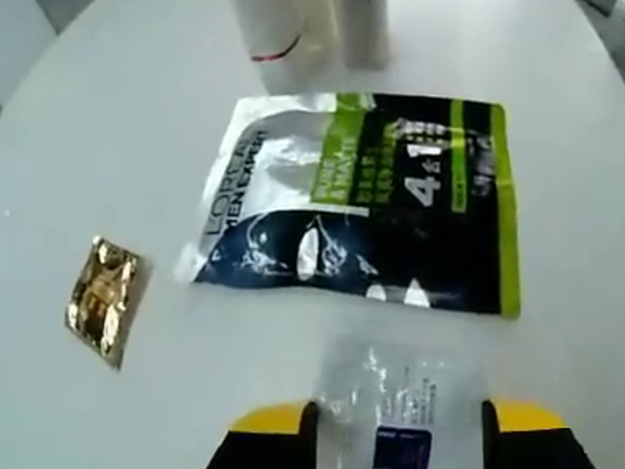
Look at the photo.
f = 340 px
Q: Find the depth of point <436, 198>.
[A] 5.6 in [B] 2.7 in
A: A
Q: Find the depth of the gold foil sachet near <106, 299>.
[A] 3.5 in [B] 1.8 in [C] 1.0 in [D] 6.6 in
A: D
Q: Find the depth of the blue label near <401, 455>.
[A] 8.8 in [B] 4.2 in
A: B
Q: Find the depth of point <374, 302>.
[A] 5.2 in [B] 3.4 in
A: A
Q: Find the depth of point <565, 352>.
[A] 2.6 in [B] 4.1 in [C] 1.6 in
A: B
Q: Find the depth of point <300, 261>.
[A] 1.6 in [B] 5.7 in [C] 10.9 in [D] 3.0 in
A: B
